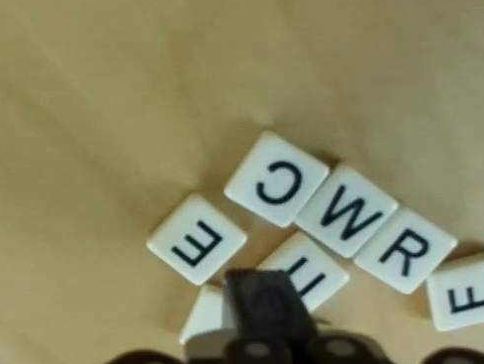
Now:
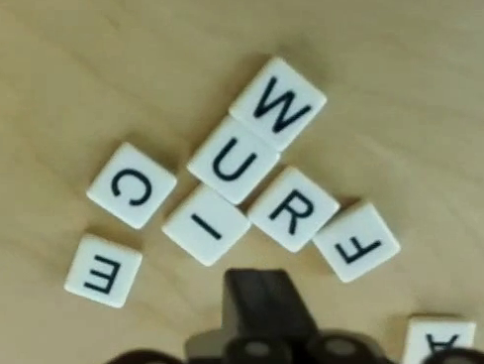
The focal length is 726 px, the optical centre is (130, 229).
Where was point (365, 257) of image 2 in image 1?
[473, 311]
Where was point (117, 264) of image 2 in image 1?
[218, 237]
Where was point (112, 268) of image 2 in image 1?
[211, 240]
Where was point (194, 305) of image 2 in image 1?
hidden
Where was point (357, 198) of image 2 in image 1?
out of view
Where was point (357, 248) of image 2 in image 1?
[469, 300]
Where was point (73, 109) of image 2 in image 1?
[248, 49]
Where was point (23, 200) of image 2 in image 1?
[144, 132]
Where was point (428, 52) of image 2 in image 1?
out of view
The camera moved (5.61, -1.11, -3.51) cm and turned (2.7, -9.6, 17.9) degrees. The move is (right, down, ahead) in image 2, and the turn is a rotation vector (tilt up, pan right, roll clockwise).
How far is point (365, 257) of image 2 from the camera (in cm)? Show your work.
Match in image 1: (473, 311)
Lens distortion: small
Corrected for the turn = (473, 311) rotated by (-2.7, 9.6, -17.9) degrees = (651, 214)
Disparity in x = 651 − 365 = 286 px
Pixels from centre = 651 − 130 = 521 px
Depth = (focal length × move right − pixels from centre × move ahead) ÷ disparity = (726 × 5.61 − 521 × (-3.51)) ÷ 286 = (4072.86 − (-1828.71)) ÷ 286 = 5901.57 ÷ 286 = 20.6 cm
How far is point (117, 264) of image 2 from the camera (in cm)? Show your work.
Match in image 1: (218, 237)
Lens distortion: small
Corrected for the turn = (218, 237) rotated by (-2.7, 9.6, -17.9) degrees = (347, 224)
Disparity in x = 347 − 117 = 230 px
Pixels from centre = 347 − 130 = 217 px
Depth = (focal length × move right − pixels from centre × move ahead) ÷ disparity = (726 × 5.61 − 217 × (-3.51)) ÷ 230 = (4072.86 − (-761.67)) ÷ 230 = 4834.53 ÷ 230 = 21.0 cm
